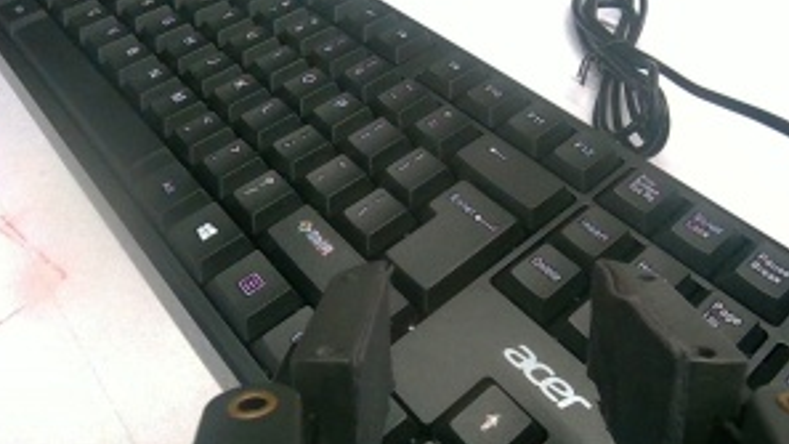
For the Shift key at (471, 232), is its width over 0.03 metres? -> No.
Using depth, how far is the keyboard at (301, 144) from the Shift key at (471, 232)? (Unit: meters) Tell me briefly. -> Somewhere around 0.062 metres.
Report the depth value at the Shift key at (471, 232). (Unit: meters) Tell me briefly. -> It's roughly 0.154 metres from the lens.
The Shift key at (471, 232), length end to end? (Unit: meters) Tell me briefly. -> Looks like 0.036 metres.
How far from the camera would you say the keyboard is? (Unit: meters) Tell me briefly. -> 0.176 metres.
